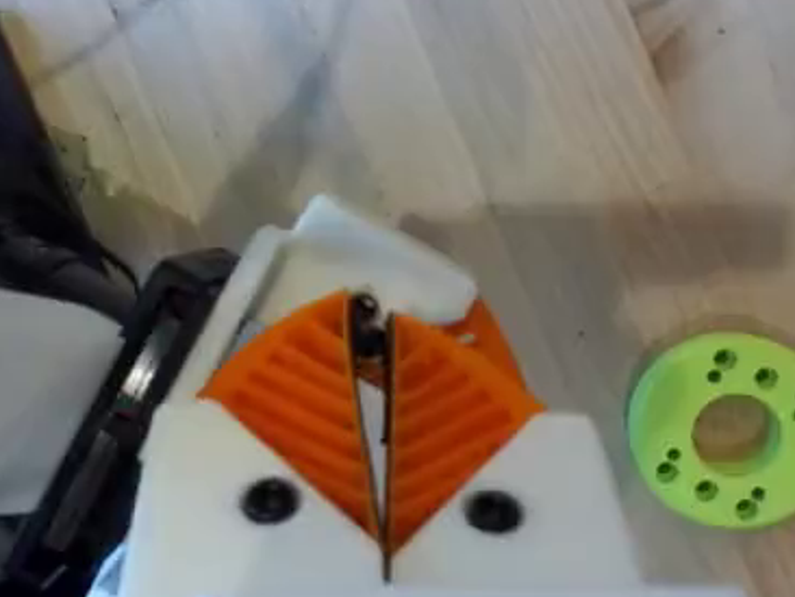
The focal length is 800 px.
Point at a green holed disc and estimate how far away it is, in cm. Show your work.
Pixel: (730, 428)
Endpoints: (733, 333), (733, 528)
Size in the image = 528 - 333 = 195 px
Real size ≈ 8.9 cm
Depth = focal length * real size / size in the image = 800 * 8.9 / 195 = 36.5 cm
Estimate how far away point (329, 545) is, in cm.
13.0
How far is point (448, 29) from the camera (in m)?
0.376
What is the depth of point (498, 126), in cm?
37.7
